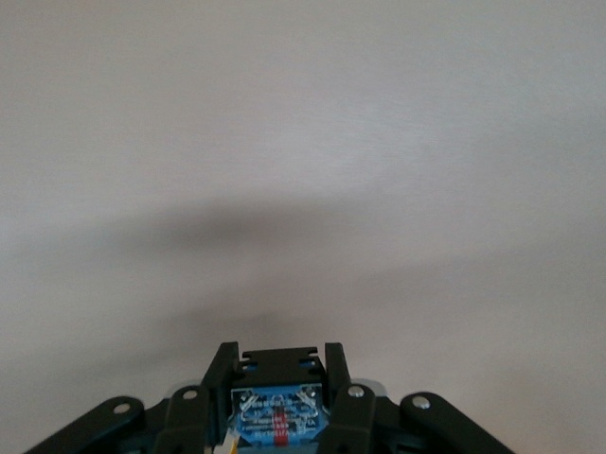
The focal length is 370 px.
> How far does the camera sit from pixel (194, 96)?
22 cm
> distance from camera to pixel (59, 131)?
23 cm
> Find out if pixel (251, 323) is farther than 39 cm from the camera
Answer yes or no.
no
> Guess how far pixel (282, 59) is from the lens.
22 cm
> what depth is pixel (480, 185) at
23 cm
